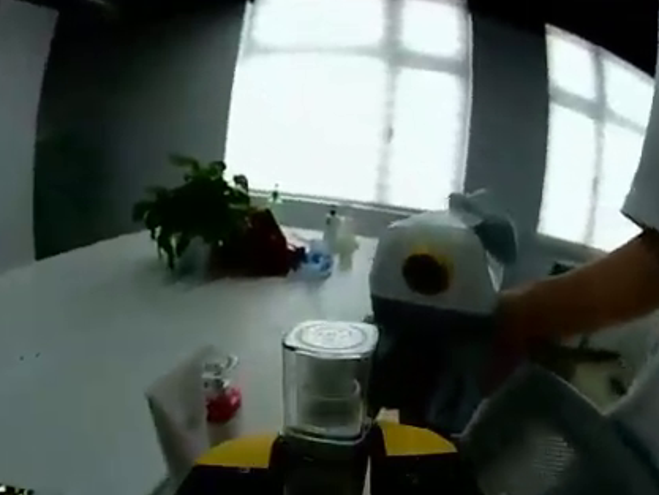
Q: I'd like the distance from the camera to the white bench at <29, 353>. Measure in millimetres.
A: 391 millimetres
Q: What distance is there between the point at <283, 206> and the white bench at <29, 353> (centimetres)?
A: 214.9 centimetres
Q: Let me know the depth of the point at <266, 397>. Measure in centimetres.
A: 44.5 centimetres
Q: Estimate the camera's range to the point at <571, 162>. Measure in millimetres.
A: 2090 millimetres
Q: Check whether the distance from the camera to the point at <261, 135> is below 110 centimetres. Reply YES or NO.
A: NO
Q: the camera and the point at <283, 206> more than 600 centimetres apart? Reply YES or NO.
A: NO
